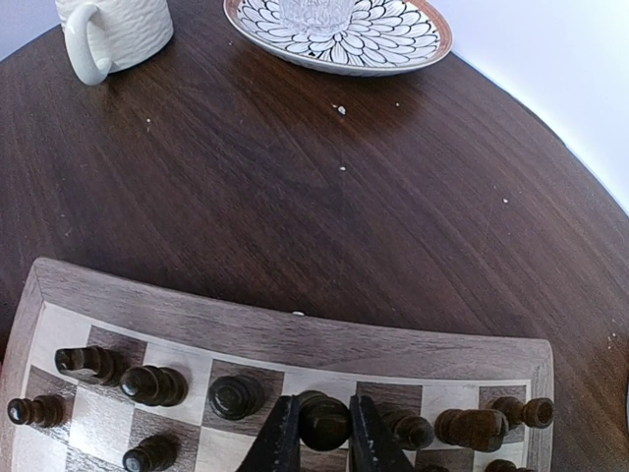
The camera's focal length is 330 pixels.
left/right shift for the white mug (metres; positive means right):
-0.16
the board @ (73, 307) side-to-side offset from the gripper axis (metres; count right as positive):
-0.12
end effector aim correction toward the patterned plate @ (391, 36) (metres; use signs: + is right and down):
+0.07, -0.15
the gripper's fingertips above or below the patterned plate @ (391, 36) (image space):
below
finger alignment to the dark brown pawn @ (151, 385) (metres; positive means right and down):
-0.06, -0.01
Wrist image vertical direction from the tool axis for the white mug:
up
